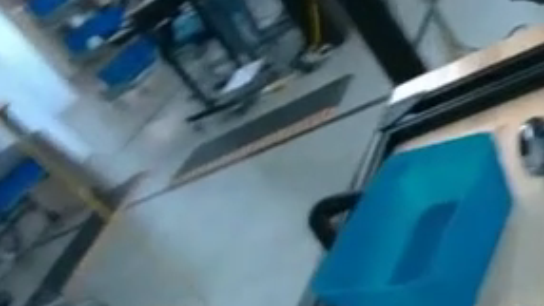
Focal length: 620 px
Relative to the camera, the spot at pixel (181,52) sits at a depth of 16.6 feet.
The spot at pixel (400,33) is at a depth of 6.7 feet.
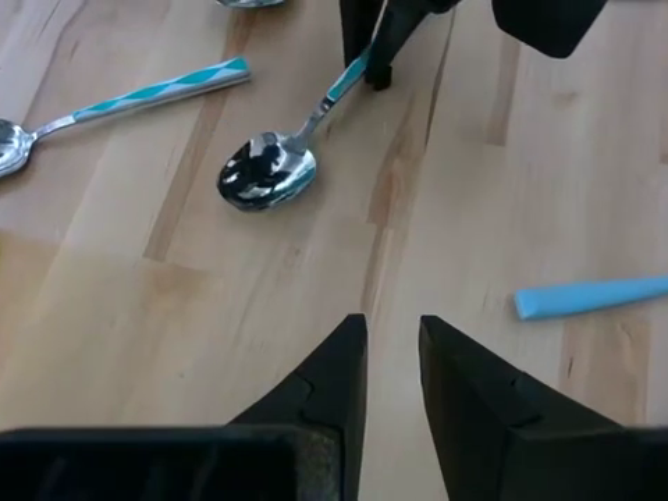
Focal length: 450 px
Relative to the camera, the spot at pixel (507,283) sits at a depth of 0.7 feet.
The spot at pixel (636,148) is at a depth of 0.8 feet.
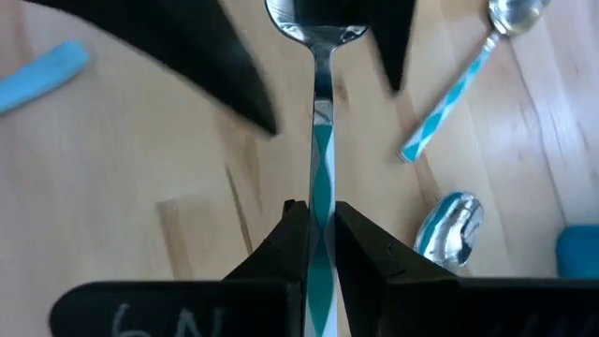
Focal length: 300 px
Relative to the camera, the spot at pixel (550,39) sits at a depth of 0.8 feet.
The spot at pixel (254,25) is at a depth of 0.6 feet.
